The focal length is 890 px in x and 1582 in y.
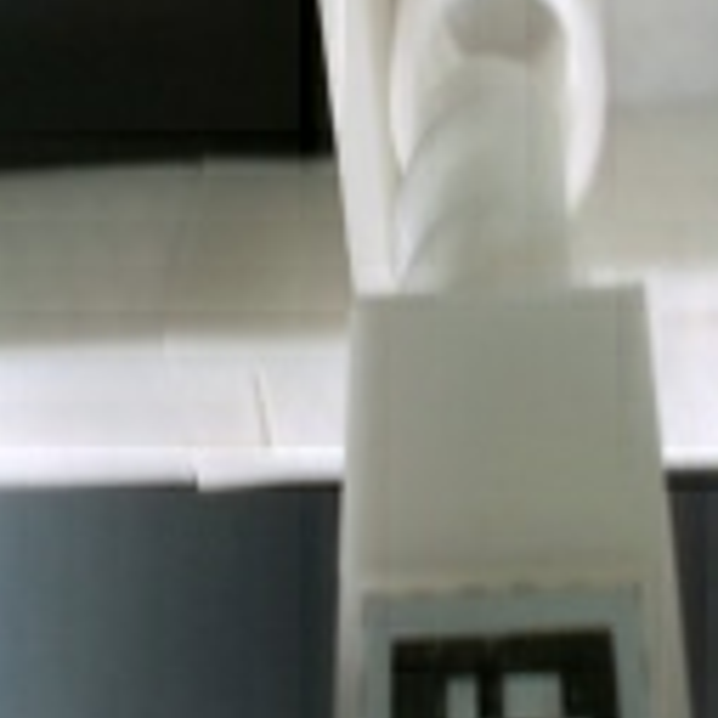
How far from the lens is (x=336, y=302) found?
0.165 m

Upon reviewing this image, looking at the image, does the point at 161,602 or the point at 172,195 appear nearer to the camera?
the point at 172,195

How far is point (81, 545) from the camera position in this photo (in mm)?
241

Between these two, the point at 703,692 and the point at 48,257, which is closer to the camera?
the point at 48,257

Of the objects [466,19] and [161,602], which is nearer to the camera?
[466,19]

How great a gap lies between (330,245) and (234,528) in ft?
0.247

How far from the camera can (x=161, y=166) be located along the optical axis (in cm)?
18.8

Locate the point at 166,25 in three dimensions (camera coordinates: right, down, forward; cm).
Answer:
(-3.6, -3.5, 17.5)

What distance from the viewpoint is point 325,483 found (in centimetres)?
22.0

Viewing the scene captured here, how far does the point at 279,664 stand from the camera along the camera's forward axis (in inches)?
9.93

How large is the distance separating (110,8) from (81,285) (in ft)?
0.098

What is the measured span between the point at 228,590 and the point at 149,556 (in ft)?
0.068

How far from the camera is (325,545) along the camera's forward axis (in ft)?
0.754

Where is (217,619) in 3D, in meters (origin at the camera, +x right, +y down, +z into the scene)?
(-0.038, 0.040, 0.248)

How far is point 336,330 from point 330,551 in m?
0.075

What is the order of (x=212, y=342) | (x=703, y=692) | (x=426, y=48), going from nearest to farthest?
1. (x=426, y=48)
2. (x=212, y=342)
3. (x=703, y=692)

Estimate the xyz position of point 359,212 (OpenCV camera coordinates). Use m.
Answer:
(0.000, -0.014, 0.150)

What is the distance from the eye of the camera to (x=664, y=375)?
0.153 metres

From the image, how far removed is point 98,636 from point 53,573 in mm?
17

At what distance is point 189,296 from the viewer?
171mm

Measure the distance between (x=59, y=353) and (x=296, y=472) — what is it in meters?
0.045

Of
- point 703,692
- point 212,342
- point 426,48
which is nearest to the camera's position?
point 426,48

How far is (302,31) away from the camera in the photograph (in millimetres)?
171
